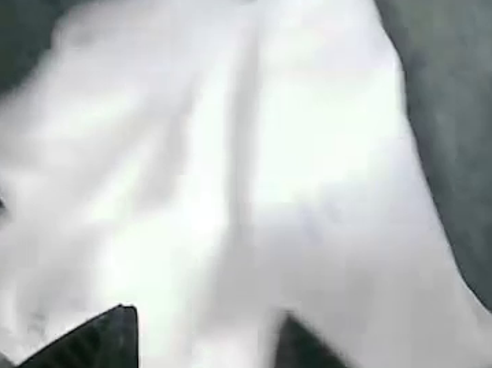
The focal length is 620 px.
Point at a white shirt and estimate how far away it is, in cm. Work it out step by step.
Pixel: (211, 225)
Edge pixels: (10, 360), (406, 115)
Span in pixels = √((406 - 10)² + (360 - 115)²) = 466 px
True span ≈ 16.7 cm
Distance from the camera = focal length · true span / span in pixels = 620 · 16.7 / 466 = 22.2 cm
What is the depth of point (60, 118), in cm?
21.1
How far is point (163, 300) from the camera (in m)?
0.23
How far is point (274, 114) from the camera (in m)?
0.21
